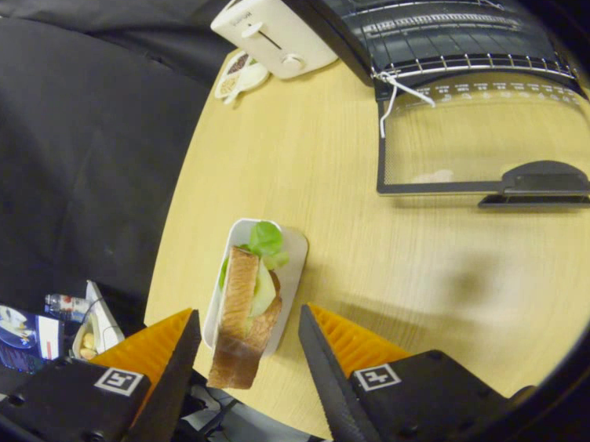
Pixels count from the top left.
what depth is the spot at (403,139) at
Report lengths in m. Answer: Depth: 0.228 meters.
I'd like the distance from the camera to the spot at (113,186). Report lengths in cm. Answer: Around 64.2 centimeters.
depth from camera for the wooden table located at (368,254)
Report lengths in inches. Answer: It's 9.2 inches away.
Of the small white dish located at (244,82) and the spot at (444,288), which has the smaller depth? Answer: The spot at (444,288).
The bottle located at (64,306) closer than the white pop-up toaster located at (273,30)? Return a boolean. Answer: False
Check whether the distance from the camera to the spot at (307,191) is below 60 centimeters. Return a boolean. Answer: True
